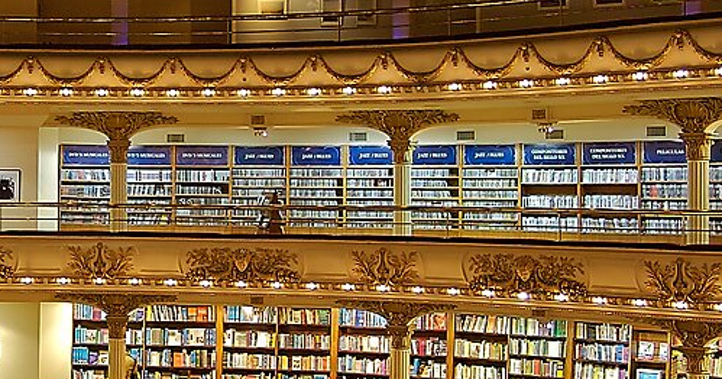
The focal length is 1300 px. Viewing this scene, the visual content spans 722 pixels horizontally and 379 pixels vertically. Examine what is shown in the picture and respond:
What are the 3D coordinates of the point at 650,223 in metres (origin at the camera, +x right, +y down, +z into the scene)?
(3.69, 0.43, 17.59)

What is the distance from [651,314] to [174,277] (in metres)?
6.00

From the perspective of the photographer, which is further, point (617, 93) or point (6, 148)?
point (6, 148)

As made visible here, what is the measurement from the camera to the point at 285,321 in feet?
60.5

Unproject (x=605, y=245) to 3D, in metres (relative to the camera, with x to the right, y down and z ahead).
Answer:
(2.75, 0.63, 15.44)

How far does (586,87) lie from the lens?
16141mm

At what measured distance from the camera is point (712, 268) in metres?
14.8

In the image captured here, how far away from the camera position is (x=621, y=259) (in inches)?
604

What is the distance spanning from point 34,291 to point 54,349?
189 centimetres

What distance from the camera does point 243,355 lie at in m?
18.6

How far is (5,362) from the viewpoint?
19.0m

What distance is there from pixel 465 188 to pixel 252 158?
3268 millimetres

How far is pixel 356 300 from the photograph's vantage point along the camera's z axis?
1700 cm

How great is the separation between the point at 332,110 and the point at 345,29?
3.92ft

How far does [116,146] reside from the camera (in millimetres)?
18499

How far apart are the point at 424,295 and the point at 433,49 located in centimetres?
317

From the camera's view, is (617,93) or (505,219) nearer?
(617,93)

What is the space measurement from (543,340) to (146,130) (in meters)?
6.56

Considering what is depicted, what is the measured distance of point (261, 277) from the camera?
17.1m

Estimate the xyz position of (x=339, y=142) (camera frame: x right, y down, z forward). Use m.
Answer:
(-0.34, -0.71, 19.77)
